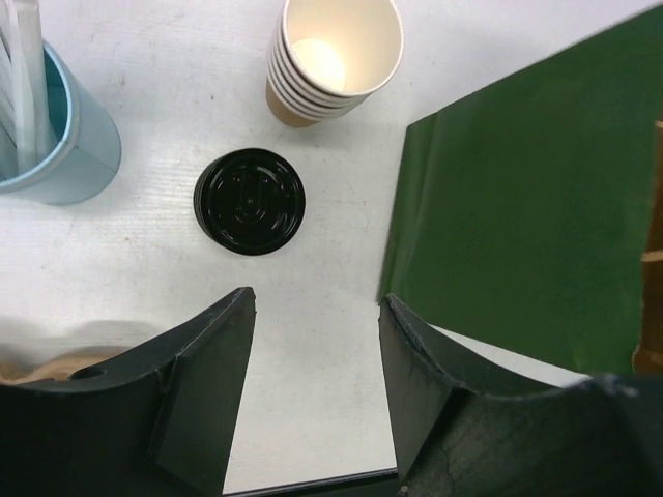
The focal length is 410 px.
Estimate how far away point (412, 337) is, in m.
0.098
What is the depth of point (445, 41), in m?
0.474
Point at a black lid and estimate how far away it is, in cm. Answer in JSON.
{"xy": [250, 202], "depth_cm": 35.3}
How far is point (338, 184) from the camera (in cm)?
44.6
